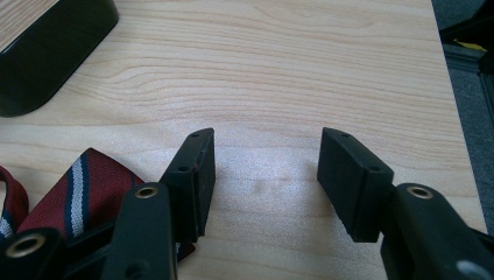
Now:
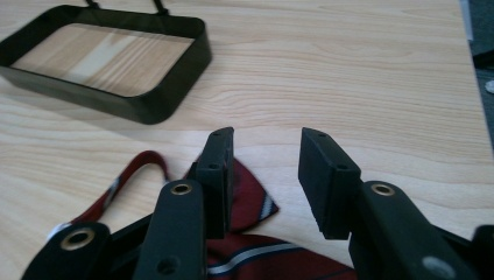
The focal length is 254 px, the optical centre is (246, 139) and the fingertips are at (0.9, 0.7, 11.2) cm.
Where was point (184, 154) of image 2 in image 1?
[59, 163]
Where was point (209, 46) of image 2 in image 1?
[114, 3]
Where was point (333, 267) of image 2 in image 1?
out of view
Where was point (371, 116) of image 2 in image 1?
[325, 104]
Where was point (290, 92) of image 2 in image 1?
[221, 71]
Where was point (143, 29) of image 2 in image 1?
out of view
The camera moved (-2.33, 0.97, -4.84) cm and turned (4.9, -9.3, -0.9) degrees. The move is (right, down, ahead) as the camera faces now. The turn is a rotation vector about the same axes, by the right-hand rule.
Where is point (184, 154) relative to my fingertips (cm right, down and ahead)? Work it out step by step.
In image 1: (59, 163)
Lens distortion: small
With the camera's turn undone = (59, 163) rotated by (-4.9, 9.3, 0.9) degrees = (114, 179)
Disparity in x = 114 - 184 = -70 px
Pixels from centre = 114 - 246 = -132 px
Depth = (focal length * move right - pixels from centre * move ahead) / disparity = (254 * (-2.33) - (-132) * (-4.84)) / (-70) = (-591.82 - 638.88) / (-70) = -1230.7 / (-70) = 17.6 cm
Right of the camera = (x - centre x) * depth / focal length = (184 - 246) * 17.6 / 254 = -4.3 cm
Down from the camera = (y - centre y) * depth / focal length = (154 - 139) * 17.6 / 254 = 1.0 cm
From the fingertips = (right, down, depth) - fingertips = (-4.3, 1.0, 17.6) - (0.9, 0.7, 11.2) = (-5.2, 0.3, 6.4) cm
Between the fingers? no
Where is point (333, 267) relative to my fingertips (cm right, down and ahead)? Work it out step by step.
In image 1: out of view, so can't triangulate
Depth by eye ≈ 10.6 cm
Right of the camera = (x - centre x) * depth / focal length = (333 - 246) * 10.6 / 254 = 3.6 cm
Down from the camera = (y - centre y) * depth / focal length = (267 - 139) * 10.6 / 254 = 5.3 cm
From the fingertips = (right, down, depth) - fingertips = (3.6, 5.3, 10.6) - (0.9, 0.7, 11.2) = (2.7, 4.6, -0.6) cm
Between the fingers? no
